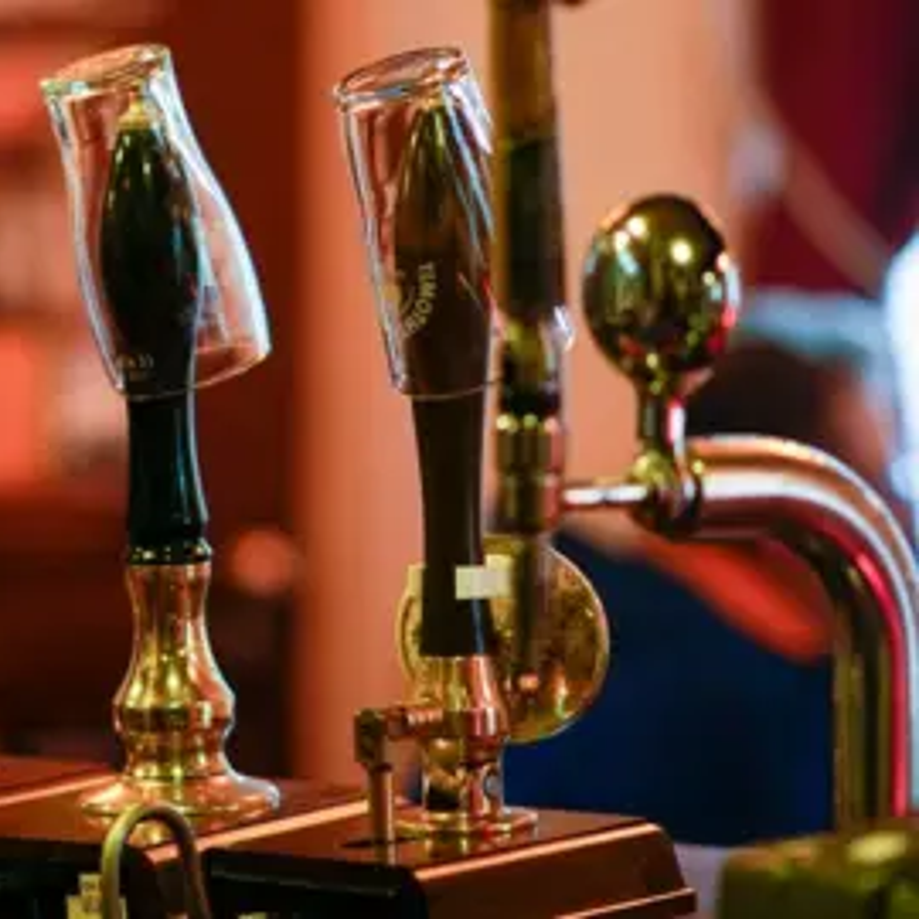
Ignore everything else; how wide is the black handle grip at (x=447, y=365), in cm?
3.5 cm
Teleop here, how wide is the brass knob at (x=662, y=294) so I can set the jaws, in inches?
2.4 in
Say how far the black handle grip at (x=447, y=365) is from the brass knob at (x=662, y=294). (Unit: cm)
12.8 cm
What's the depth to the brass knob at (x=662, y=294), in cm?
172.6 cm
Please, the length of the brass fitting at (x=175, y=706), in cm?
11.3 cm
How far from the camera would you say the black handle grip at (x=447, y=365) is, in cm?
182.4 cm
